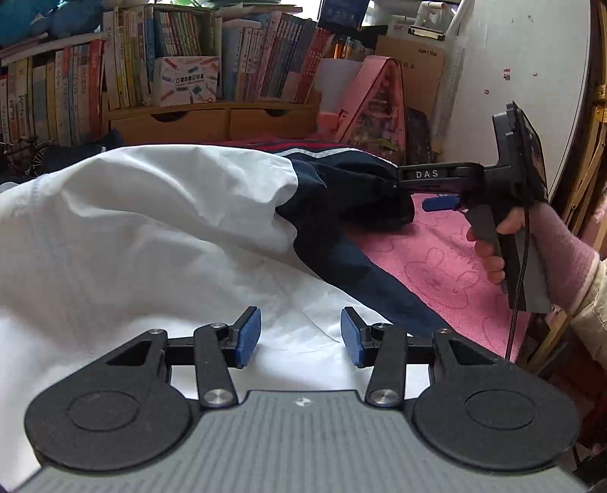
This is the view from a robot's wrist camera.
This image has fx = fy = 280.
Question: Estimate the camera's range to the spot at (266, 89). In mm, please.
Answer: 567 millimeters

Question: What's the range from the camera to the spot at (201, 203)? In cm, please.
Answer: 17.7 centimeters

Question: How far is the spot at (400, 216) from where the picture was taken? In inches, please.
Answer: 13.3 inches

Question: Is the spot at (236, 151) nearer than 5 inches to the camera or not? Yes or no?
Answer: No

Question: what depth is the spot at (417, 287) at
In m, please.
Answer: 0.256 meters

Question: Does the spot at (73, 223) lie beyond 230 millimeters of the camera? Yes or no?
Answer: No

